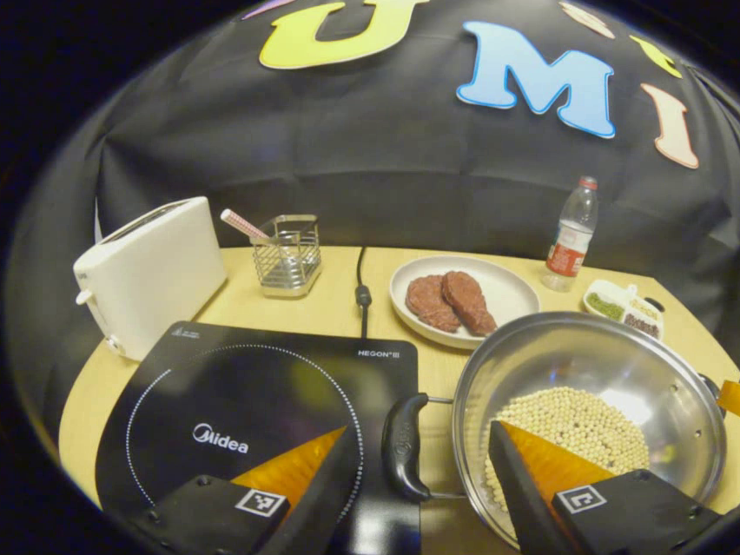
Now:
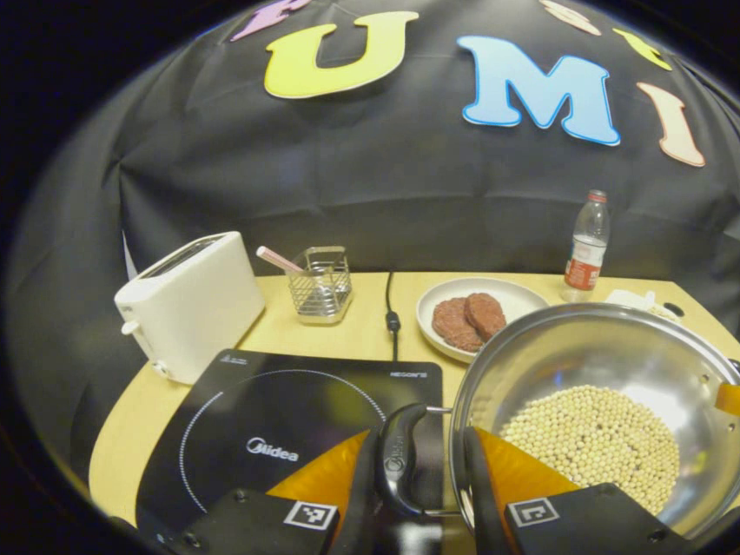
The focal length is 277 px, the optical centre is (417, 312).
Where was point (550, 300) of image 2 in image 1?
[533, 285]
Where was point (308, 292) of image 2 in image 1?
[275, 261]
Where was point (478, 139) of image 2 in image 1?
[469, 118]
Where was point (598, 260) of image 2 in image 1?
[584, 246]
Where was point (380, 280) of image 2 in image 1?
[352, 253]
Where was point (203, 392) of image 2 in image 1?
[152, 369]
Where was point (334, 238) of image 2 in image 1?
[307, 208]
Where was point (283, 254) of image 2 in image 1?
[250, 220]
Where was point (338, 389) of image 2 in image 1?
[301, 368]
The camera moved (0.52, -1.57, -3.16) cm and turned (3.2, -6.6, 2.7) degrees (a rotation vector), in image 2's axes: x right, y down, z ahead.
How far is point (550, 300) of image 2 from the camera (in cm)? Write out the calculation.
Same point in image 1: (533, 285)
Lens distortion: too large to triangulate
Depth ≈ 47.2 cm
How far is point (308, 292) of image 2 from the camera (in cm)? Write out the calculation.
Same point in image 1: (275, 261)
Lens distortion: too large to triangulate
Depth ≈ 41.5 cm
